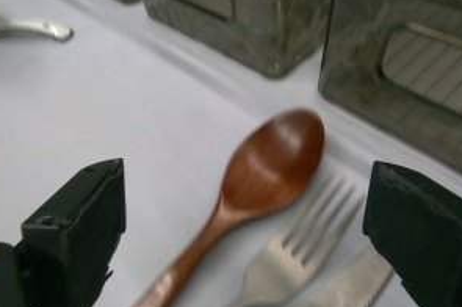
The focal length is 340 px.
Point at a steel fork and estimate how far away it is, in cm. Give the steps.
Location: (293, 257)
Edges: (260, 254), (299, 288)
Size in the image = sqrt((299 - 260)^2 + (288 - 254)^2) = 52 px
True size ≈ 2.1 cm
Depth = focal length * true size / size in the image = 340 * 2.1 / 52 = 13.7 cm
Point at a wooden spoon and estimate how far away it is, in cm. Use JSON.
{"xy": [274, 162], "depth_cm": 16.5}
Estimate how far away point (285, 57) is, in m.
0.211
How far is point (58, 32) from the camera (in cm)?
29.3
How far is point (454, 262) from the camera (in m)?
0.064
